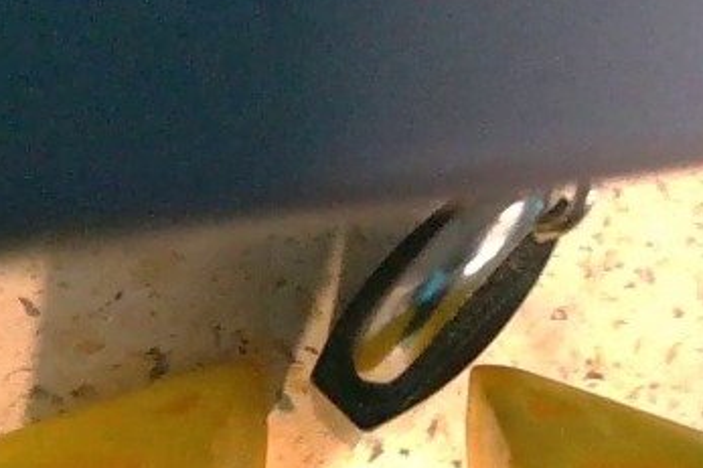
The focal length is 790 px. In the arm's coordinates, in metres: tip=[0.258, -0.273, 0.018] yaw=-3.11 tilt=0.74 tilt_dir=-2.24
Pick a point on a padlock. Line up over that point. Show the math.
Padlock: pixel (434, 313)
Where the gripper would land: (355, 406)
Gap right in the image ≈ 0.002 m
Gap up in the image ≈ 0.013 m
Image right, in the arm's axes = (cos(yaw), sin(yaw)) = (cos(-3.11), sin(-3.11)) = (-1.000, -0.032)
Image up, in the arm's axes = (-sin(yaw), cos(yaw)) = (0.032, -1.000)
Move = gap right × image right + gap up × image up = 0.002 × (-1.000, -0.032) + 0.013 × (0.032, -1.000) = (-0.002, -0.013) m
Target = tip + move = (0.258, -0.273) + (-0.002, -0.013) = (0.256, -0.286) m
Distance to move = √((-0.002)² + (-0.013)²) = 0.013 m
Already lined up (within 0.02 m)? 0.013 < 0.02, so yes
